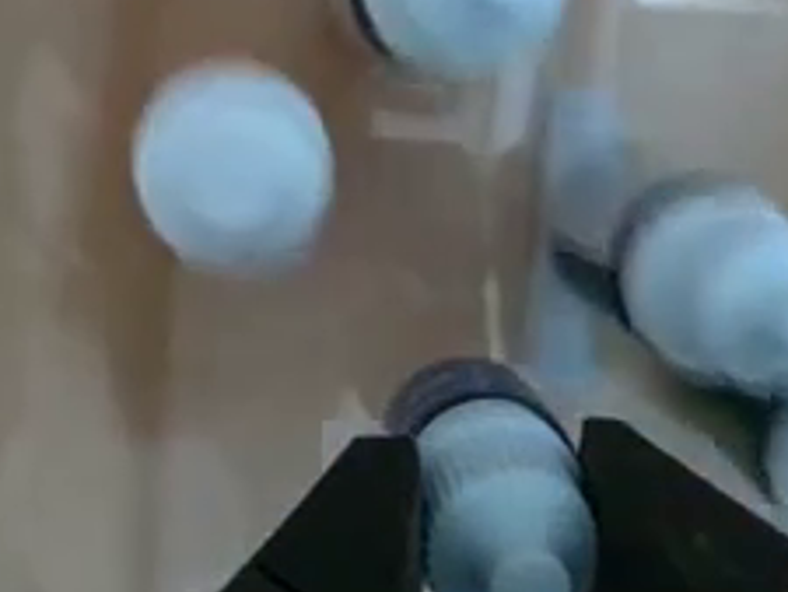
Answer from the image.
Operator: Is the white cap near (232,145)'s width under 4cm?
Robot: yes
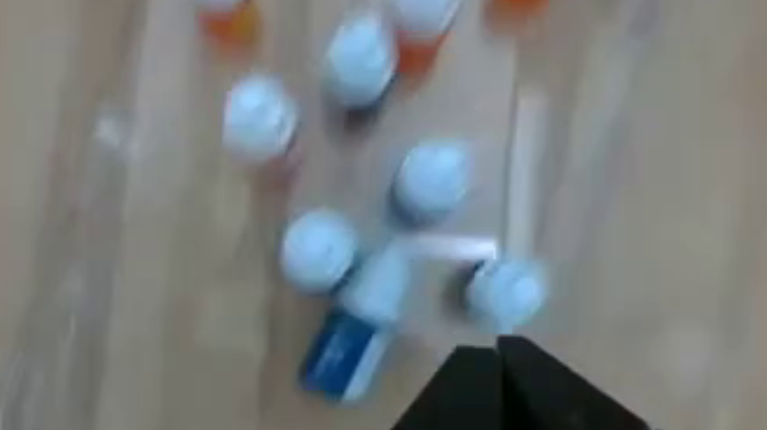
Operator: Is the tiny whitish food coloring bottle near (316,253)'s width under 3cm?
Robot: yes
